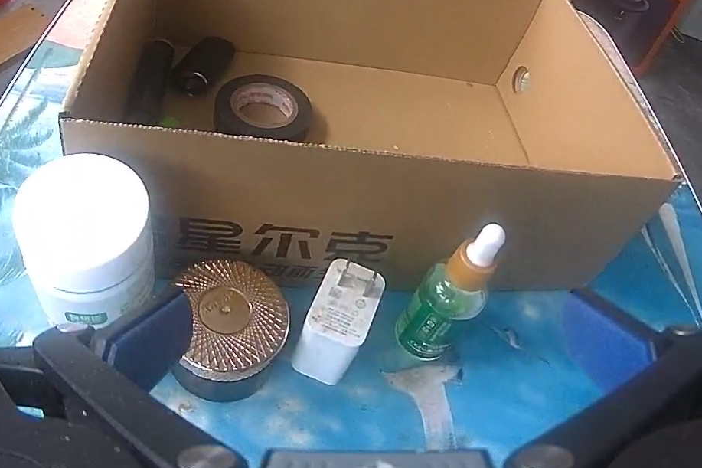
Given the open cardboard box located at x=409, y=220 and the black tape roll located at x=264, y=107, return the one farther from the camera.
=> the black tape roll
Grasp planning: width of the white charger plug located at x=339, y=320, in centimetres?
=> approx. 3 cm
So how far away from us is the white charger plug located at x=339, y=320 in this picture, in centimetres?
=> approx. 26 cm
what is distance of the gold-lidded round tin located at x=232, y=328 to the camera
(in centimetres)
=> approx. 24 cm
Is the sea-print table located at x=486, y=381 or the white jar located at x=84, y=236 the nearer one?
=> the white jar
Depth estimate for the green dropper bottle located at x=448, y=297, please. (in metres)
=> approx. 0.27 m
